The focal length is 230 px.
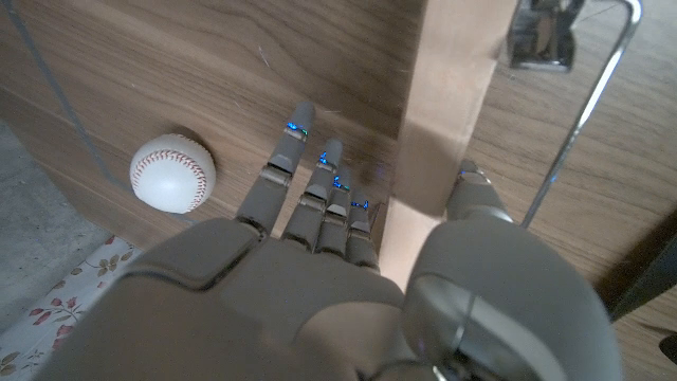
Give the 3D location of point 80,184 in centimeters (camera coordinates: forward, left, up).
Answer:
(43.4, 47.1, 2.0)

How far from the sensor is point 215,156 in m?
0.254

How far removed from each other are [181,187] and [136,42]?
121 mm

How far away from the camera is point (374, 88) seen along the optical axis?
0.157 m

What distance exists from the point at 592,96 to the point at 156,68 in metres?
0.316

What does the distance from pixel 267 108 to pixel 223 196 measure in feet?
0.482

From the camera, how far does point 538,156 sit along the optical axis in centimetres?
14.6

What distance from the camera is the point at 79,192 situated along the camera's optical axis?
17.88 inches

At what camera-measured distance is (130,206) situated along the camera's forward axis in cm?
41.4

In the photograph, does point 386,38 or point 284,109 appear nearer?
point 386,38

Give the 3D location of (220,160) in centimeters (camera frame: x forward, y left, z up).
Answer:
(25.5, 12.5, 3.6)

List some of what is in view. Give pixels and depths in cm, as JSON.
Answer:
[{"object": "round white ball", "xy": [172, 173], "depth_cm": 20.5}]

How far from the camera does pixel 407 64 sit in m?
0.143

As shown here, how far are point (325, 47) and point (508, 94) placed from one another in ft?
0.371

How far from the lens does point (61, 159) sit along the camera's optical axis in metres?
0.399

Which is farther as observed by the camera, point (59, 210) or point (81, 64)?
point (59, 210)

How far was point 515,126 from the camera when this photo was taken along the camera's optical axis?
0.142 meters

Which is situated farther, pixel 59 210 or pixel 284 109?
pixel 59 210
